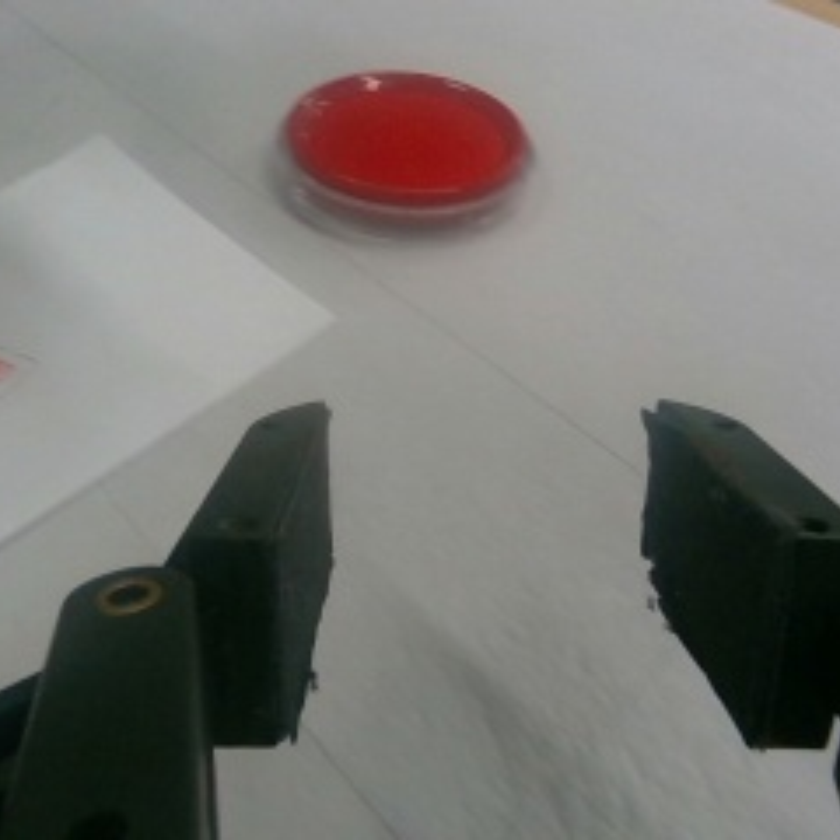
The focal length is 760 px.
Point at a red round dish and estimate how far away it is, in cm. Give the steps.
Position in the image: (404, 138)
Edges: (288, 141), (523, 141)
Apparent size = 523 - 288 = 235 px
True size ≈ 7.2 cm
Distance = focal length * true size / apparent size = 760 * 7.2 / 235 = 23.3 cm
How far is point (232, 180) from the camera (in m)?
0.24
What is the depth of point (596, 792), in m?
0.13
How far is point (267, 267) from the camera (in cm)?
21.0
